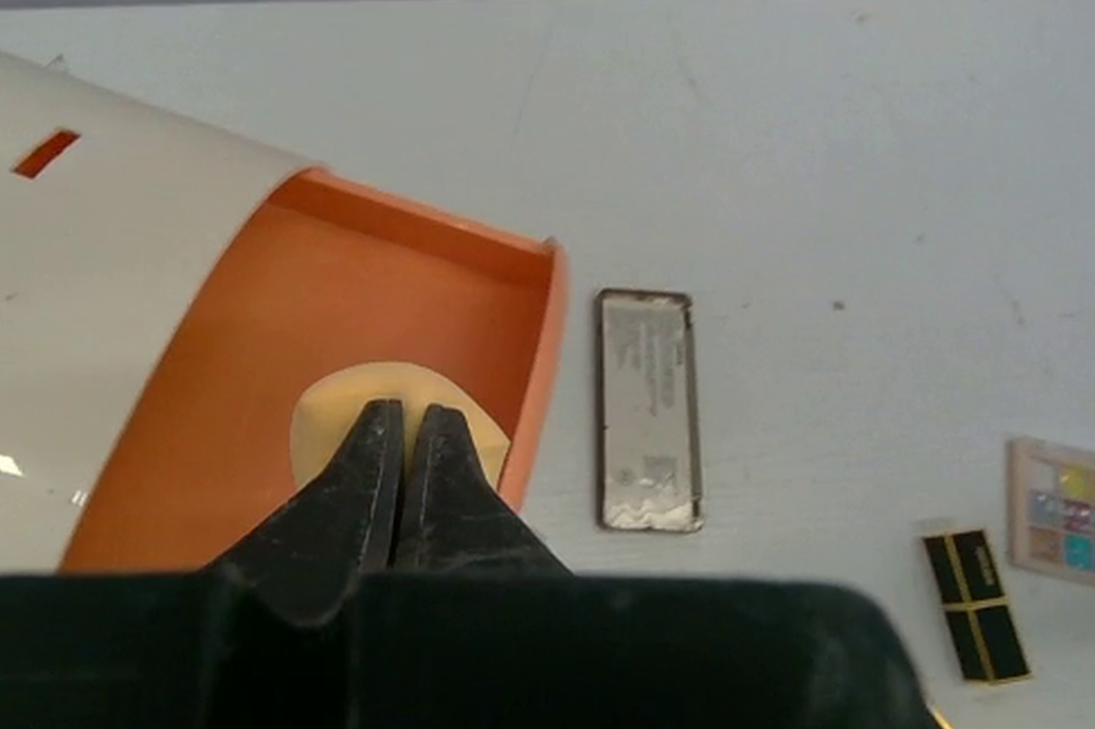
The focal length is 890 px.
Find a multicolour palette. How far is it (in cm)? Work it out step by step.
Location: (1075, 502)
Opposite edges: (1072, 579), (1076, 451)
Size in the image = √((1076 - 1072)² + (579 - 451)²) = 128 px
Actual size ≈ 7.0 cm
Distance from the camera = focal length · actual size / size in the image = 890 · 7.0 / 128 = 48.7 cm
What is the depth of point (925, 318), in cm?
50.7
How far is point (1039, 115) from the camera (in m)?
0.56
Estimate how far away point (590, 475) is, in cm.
45.9
